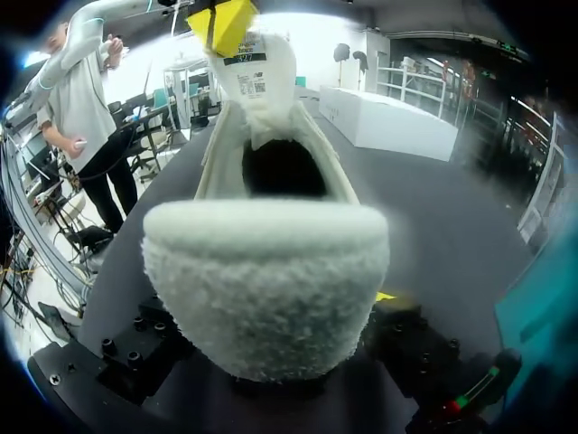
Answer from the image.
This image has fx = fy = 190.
Query: What depth would a depth sensor at the camera report for the spot at (437, 233), in centimetres? No need to be exact.
Result: 17
Query: If I'm looking through this camera, how far away is the spot at (435, 130), in centimetres? No need to be exact.
Result: 29
Query: If you measured straight from the spot at (141, 120) to the spot at (435, 130) with a ruler, what would you get, in centimetres? No need to be exact.
Result: 209
Query: Depth of the spot at (185, 142) from the viewer, in centimetres? No need to be exact.
Result: 168
Query: Given 21 cm, is the spot at (386, 140) nearer the camera than that? Write 1 for yes and 0 for no.
Result: 0
